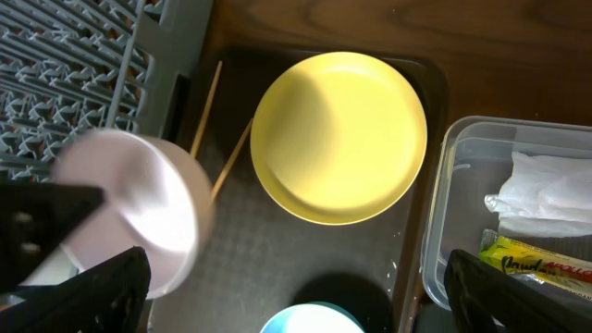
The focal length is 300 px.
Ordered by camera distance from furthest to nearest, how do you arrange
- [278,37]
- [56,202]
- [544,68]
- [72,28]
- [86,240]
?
1. [72,28]
2. [278,37]
3. [544,68]
4. [86,240]
5. [56,202]

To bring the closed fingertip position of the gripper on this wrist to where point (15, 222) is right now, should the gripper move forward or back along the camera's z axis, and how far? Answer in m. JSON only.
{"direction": "forward", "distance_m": 0.081}

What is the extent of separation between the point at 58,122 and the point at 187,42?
237mm

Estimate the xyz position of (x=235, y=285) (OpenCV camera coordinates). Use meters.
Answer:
(-0.067, 0.138, 0.346)

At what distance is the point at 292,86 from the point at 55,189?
0.813 feet

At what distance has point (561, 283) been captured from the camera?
9.67 inches

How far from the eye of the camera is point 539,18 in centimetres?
29.8

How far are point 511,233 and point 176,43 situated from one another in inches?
16.14

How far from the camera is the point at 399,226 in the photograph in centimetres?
30.6

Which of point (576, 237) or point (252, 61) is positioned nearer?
point (576, 237)

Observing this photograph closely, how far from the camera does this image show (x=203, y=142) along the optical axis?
382 millimetres

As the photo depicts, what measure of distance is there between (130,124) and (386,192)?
0.288 m

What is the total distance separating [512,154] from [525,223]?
2.64 inches

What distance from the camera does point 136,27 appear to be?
1.026 feet

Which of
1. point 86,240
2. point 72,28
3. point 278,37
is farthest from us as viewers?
point 72,28

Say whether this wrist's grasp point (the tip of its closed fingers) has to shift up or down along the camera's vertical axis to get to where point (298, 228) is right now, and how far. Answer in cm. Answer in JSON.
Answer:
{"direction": "down", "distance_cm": 3.6}

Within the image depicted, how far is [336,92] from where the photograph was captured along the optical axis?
1.125ft

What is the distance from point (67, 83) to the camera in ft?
1.370

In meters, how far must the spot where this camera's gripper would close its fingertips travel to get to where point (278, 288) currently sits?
0.257

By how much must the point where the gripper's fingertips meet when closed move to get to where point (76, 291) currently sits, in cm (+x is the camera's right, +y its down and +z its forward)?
(-4.8, -0.7, -2.8)

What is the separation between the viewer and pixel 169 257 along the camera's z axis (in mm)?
238

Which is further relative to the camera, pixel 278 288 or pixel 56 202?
pixel 278 288

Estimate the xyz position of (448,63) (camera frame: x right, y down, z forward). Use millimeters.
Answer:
(164, -108, 315)

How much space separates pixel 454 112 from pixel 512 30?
0.102 metres

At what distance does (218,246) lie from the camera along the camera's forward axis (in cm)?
35.8

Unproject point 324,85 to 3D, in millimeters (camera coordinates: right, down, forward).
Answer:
(36, -93, 348)
